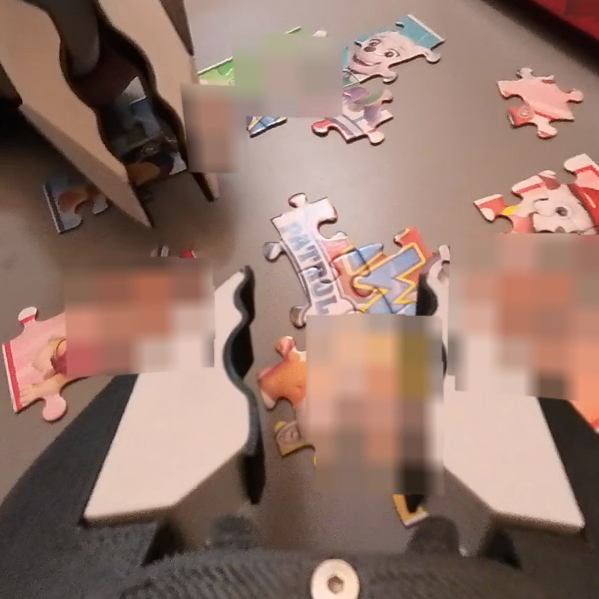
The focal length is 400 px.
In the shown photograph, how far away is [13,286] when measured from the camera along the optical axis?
0.225 m

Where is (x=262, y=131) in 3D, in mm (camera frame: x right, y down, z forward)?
(-20, -102, 248)

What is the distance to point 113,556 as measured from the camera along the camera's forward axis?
5.8 centimetres

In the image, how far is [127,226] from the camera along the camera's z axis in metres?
0.231

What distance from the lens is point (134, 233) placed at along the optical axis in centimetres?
22.8

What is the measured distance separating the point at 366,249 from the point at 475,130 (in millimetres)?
100

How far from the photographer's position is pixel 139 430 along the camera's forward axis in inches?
3.04

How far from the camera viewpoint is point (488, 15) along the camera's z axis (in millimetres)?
263

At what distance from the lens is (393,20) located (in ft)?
0.909

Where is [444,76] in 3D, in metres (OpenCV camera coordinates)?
(0.092, -0.139, 0.244)

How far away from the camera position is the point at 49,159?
267mm

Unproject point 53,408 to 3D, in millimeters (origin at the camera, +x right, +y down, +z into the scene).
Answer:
(-107, 48, 187)

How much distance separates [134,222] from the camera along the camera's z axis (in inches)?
9.12
